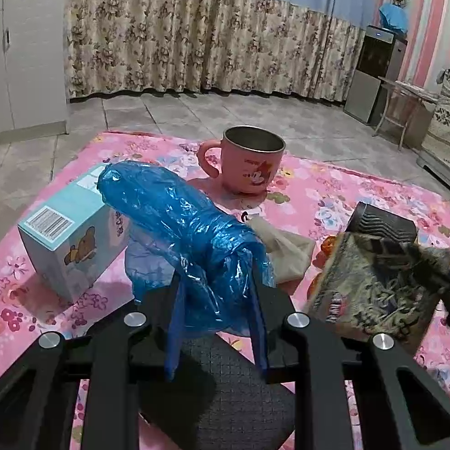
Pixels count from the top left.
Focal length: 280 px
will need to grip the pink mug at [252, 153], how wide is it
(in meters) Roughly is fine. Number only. 0.09
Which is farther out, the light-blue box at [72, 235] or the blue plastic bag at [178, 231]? light-blue box
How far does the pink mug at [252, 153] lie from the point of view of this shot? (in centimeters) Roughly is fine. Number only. 32
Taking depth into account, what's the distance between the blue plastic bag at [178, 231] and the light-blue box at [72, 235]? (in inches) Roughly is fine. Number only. 4
